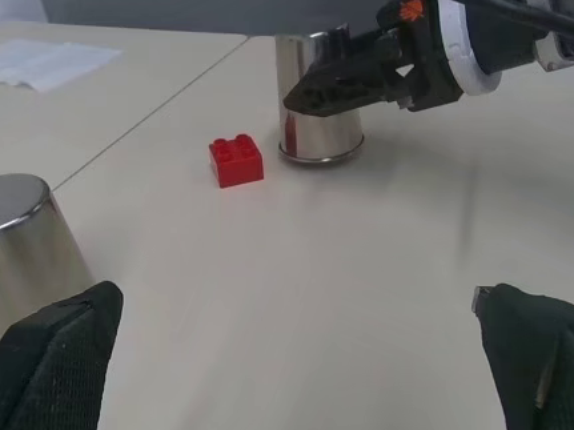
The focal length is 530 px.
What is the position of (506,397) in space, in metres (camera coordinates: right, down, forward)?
(0.037, 0.031, 0.088)

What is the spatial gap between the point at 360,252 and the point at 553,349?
0.227 metres

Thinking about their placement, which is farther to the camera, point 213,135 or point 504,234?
point 213,135

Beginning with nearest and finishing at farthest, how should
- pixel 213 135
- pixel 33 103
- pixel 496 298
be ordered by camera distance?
pixel 496 298, pixel 213 135, pixel 33 103

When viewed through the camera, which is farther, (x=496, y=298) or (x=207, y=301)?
(x=207, y=301)

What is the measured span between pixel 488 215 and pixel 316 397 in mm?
164

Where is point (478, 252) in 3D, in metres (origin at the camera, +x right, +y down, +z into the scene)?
(0.105, 0.021, 0.294)

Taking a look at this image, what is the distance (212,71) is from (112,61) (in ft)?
0.435

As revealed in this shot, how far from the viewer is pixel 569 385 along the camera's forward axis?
0.234 ft

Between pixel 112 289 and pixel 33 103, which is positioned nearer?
pixel 112 289

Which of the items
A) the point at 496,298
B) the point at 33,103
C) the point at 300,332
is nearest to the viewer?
the point at 496,298

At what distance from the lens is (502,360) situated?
0.293 ft

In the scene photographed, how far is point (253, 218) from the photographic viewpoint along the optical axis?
338 mm

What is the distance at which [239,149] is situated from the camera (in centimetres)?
36.8

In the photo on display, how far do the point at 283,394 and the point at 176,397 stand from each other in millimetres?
48

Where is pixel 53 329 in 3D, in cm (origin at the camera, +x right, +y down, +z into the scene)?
(-3.4, 1.7, 7.3)

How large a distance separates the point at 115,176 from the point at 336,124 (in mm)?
167

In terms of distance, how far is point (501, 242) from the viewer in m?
0.299

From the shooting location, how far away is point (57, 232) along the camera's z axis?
23.3 cm

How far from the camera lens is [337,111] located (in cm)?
31.8

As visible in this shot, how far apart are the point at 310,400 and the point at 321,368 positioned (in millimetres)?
18

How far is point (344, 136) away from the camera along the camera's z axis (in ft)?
1.173

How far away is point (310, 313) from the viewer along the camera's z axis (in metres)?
0.264
